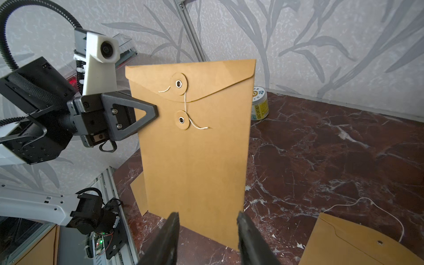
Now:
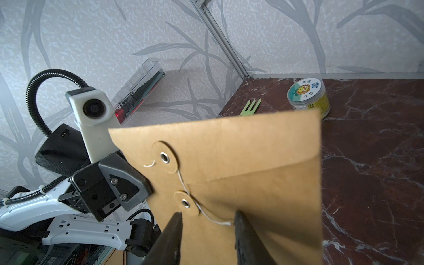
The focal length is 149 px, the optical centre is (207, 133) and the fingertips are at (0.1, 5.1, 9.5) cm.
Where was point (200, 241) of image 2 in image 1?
[182, 154]
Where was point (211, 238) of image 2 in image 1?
[191, 148]
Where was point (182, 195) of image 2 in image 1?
[181, 113]
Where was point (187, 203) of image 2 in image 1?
[182, 119]
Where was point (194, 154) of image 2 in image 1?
[200, 80]
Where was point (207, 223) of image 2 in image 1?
[192, 135]
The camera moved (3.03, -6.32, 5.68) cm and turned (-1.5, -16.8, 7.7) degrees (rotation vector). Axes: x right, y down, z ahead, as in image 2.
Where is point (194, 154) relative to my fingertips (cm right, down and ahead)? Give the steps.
Match in image 1: (200, 80)
Lens distortion: small, but non-square pixels can throw off triangulation
Estimated depth ≈ 8.7 cm
Right of the camera = (x − centre x) × depth ÷ focal length = (194 − 207) × 8.7 ÷ 149 = -0.8 cm
Down from the camera = (y − centre y) × depth ÷ focal length = (154 − 133) × 8.7 ÷ 149 = 1.2 cm
Offset = (right, down, depth) − fingertips = (-0.8, 1.2, 8.7) − (0.1, 5.1, 9.5) = (-0.9, -3.9, -0.8) cm
Would the fingertips close on that exact spot? no
